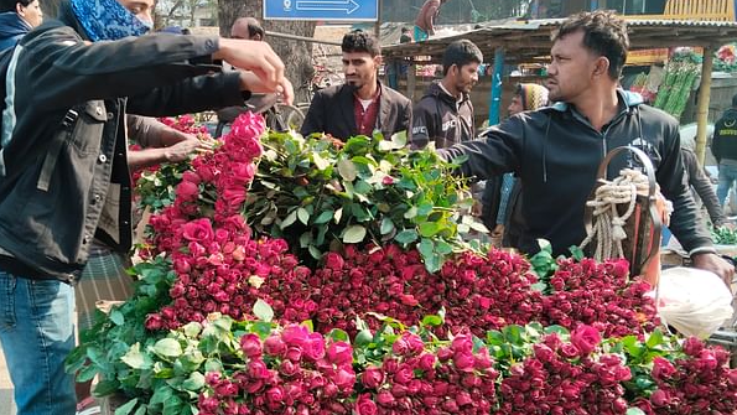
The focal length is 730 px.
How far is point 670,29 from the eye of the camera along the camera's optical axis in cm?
864

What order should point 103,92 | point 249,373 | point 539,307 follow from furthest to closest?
1. point 539,307
2. point 103,92
3. point 249,373

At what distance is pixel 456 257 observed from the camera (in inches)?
93.2

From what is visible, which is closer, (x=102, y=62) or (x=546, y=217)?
(x=102, y=62)

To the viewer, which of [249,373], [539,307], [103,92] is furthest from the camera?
[539,307]

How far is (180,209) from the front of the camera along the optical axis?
7.81ft

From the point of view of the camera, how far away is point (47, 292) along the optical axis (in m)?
2.35

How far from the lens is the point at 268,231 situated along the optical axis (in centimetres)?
243

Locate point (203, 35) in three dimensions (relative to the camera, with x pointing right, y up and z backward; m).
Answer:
(-0.46, 0.48, -2.05)

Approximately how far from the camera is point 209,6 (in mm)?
24070

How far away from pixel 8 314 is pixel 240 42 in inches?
46.7

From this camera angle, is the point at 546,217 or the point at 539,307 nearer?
the point at 539,307

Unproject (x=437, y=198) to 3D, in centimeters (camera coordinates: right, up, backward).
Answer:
(23, 3, -240)

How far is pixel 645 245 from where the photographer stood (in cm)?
249

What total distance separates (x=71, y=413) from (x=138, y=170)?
2.98 ft

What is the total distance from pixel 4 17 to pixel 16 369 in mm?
2918

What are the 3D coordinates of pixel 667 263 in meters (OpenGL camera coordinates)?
(1.70, -0.32, -4.25)

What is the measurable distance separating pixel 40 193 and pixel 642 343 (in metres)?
1.82

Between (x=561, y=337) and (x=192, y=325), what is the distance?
101 centimetres

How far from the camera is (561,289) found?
240cm

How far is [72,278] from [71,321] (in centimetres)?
23

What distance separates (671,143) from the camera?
3159 mm

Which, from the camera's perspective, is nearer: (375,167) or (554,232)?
(375,167)
